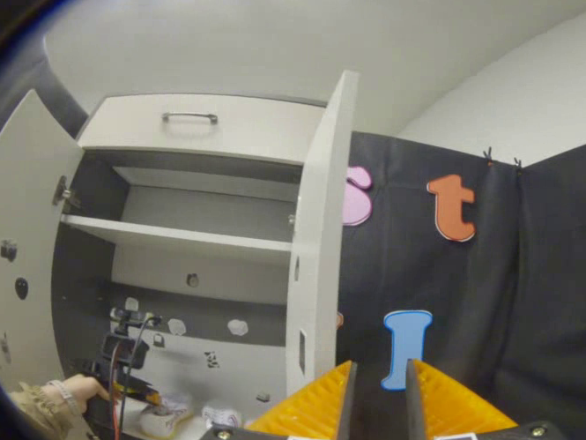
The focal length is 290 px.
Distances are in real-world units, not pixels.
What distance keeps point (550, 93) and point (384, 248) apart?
4.216ft

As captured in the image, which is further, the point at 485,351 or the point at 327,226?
the point at 485,351

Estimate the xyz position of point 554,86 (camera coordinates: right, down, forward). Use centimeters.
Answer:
(121.4, -84.9, 83.0)

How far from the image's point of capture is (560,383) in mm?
427

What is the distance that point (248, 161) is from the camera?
0.49 metres

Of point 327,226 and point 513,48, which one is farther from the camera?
point 513,48

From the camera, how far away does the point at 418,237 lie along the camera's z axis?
0.80 meters

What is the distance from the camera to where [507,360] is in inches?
25.92

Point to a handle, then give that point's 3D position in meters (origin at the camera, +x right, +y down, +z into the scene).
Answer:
(190, 116), at (-0.211, -0.222, 0.498)

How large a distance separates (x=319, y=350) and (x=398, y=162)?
888 mm

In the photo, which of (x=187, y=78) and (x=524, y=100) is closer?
(x=524, y=100)

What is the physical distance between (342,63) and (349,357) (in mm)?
1978

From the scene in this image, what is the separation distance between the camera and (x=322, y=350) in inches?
6.55

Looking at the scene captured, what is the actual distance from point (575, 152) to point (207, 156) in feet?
3.90

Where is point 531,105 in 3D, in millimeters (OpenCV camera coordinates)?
(1149, -739, 974)

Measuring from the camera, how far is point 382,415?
64.2cm

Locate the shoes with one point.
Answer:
(166, 419)

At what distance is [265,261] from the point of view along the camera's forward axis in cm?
63.5

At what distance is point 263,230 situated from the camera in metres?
0.73

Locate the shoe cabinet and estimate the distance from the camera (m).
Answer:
[184, 238], 0.452 m
